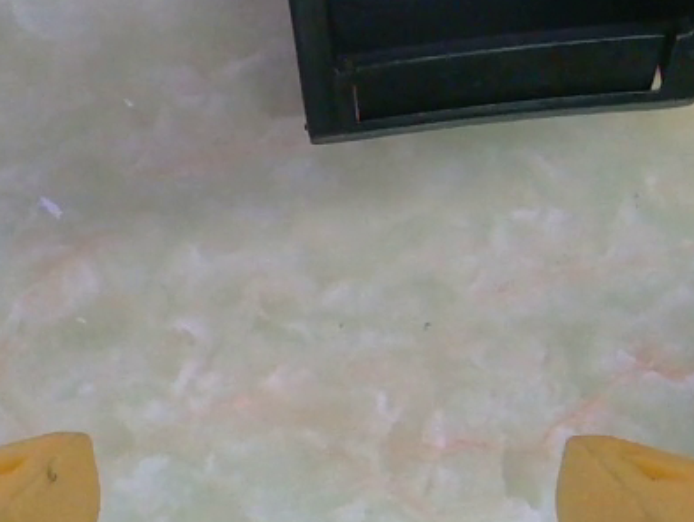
Give the depth of the spot at pixel 388,420 relative to the camera. Measure in millimetres. 233 millimetres.
Find the distance between the spot at pixel 263,466 and the camera. Measure in millimetres. 232 millimetres.
Tell me the distance from the viewpoint to the spot at pixel 62,330. Measure in millimetres. 234 millimetres.
